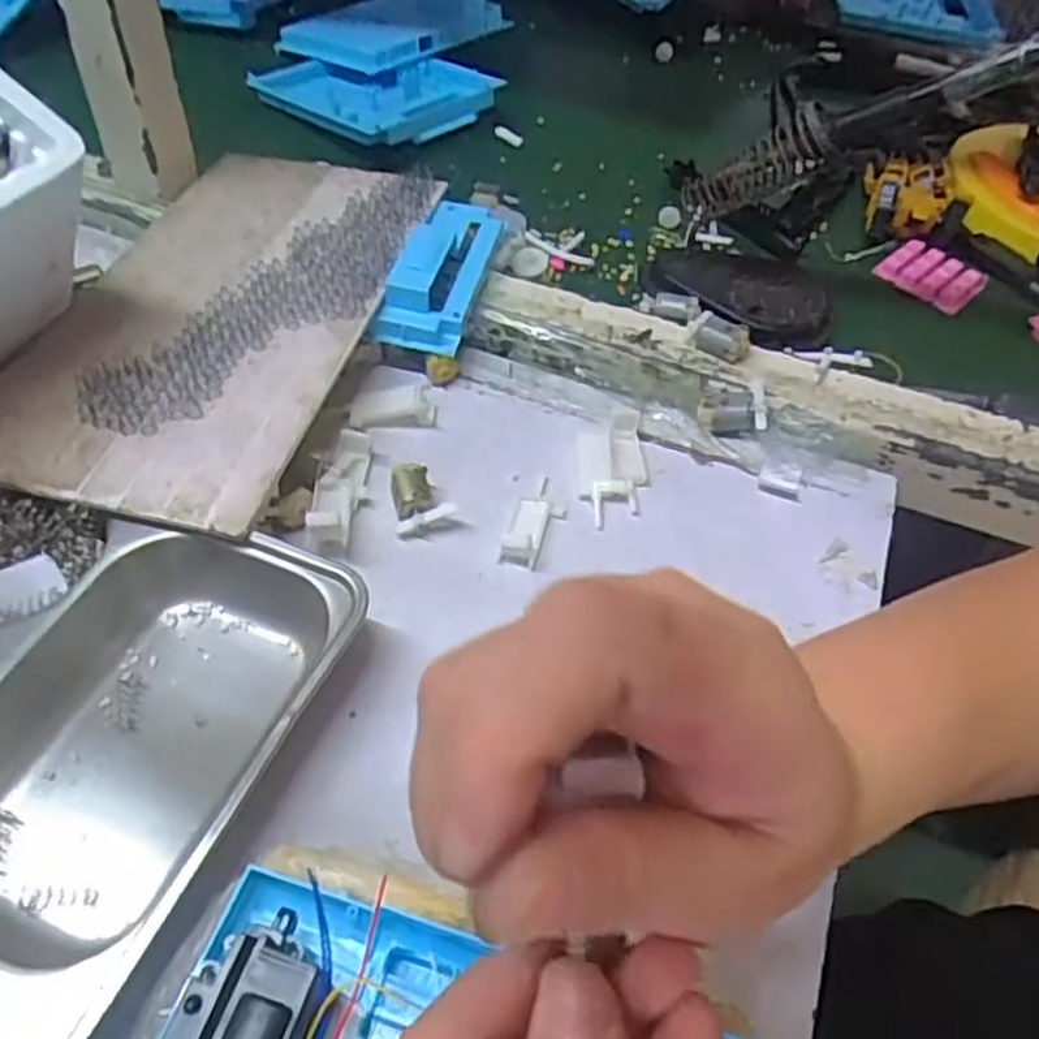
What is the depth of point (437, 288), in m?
0.478
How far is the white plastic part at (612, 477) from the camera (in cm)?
44.0
